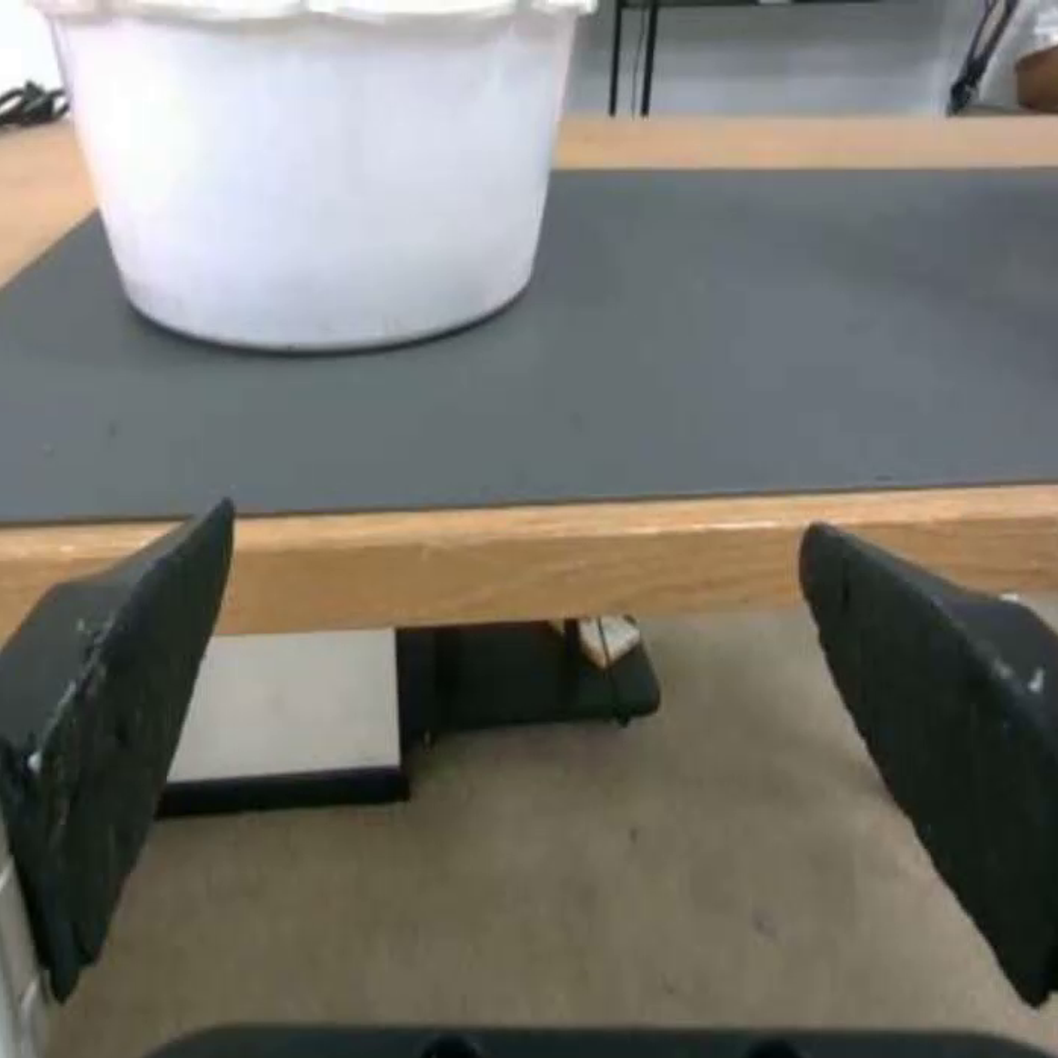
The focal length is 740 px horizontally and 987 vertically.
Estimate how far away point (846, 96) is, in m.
2.971
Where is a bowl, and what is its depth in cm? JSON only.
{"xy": [314, 165], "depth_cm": 25.2}
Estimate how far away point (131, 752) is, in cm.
9.6
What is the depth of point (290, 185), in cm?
25.5
